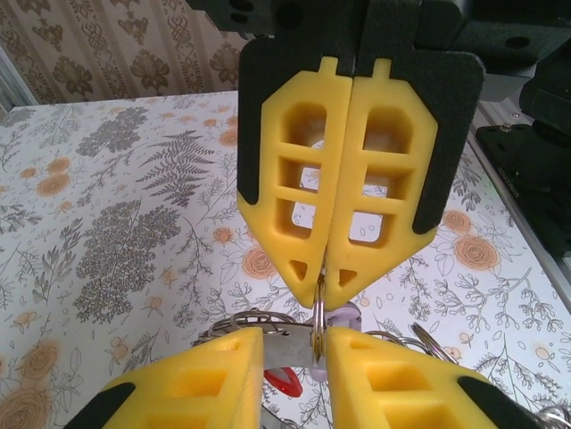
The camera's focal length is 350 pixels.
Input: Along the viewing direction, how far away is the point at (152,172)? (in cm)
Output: Roughly 44.4cm from the viewpoint.
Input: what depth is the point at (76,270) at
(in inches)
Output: Its depth is about 13.6in.
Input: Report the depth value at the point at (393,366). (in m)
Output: 0.071m, roughly.
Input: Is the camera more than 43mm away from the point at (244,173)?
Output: yes
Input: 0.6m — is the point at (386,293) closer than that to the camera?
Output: yes
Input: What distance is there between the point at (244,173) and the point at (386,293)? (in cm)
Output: Best guess: 24.9cm.
